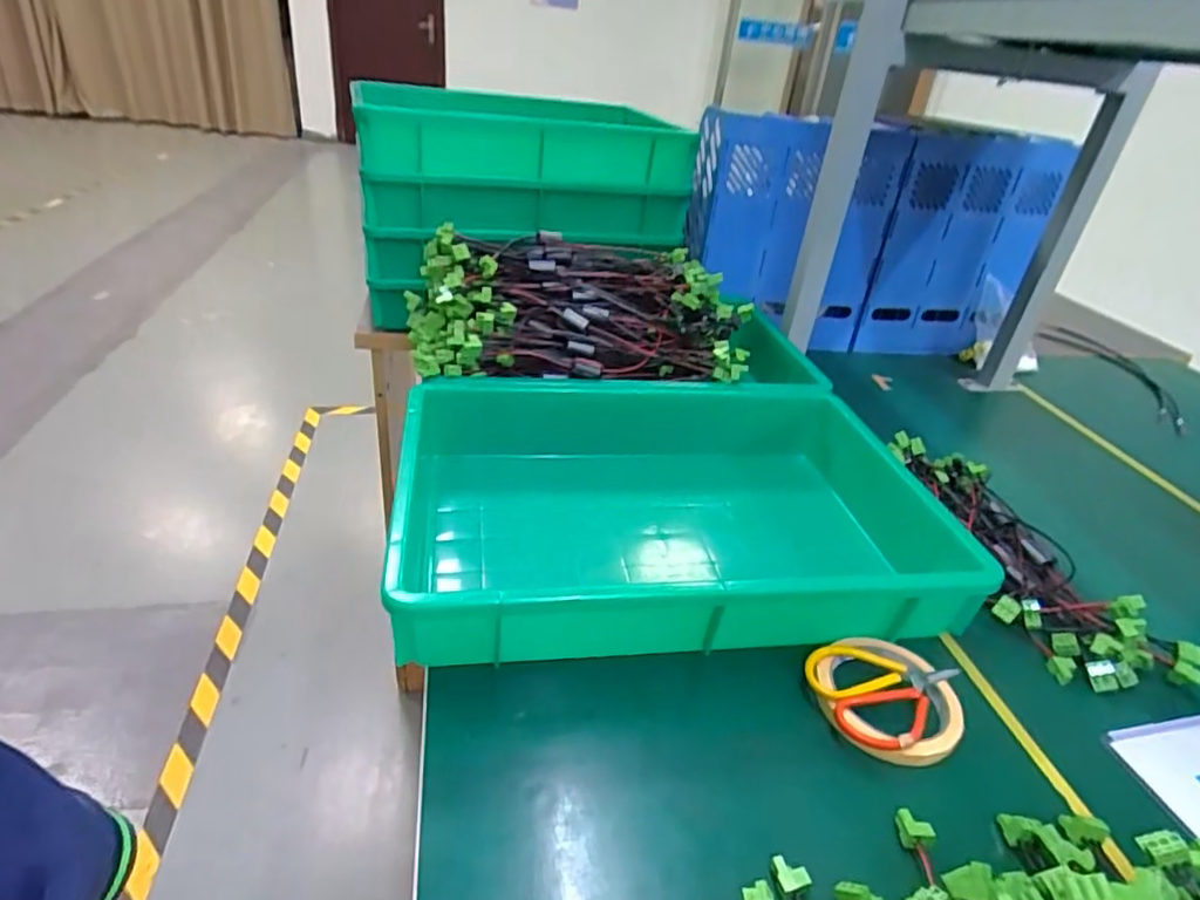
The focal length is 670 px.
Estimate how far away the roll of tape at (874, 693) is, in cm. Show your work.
Opposite edges: (808, 655), (958, 745)
True size ≈ 12.0 cm
Size in the image = √((958 − 808)² + (745 − 655)²) = 175 px
Distance from the camera = focal length × true size ÷ size in the image = 670 × 12.0 ÷ 175 = 45.9 cm
